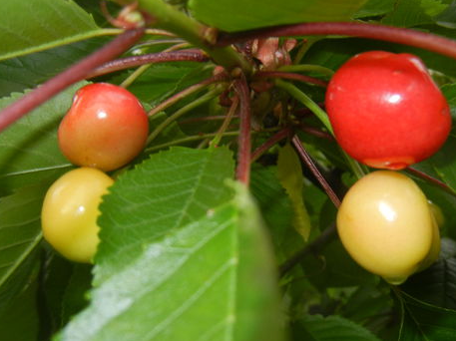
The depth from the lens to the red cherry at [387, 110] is 126 mm.
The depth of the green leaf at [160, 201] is 132 mm.
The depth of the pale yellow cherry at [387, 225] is 129 mm.
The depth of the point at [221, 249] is 102 mm.
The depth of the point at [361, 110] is 128 mm.
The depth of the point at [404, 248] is 129 mm.
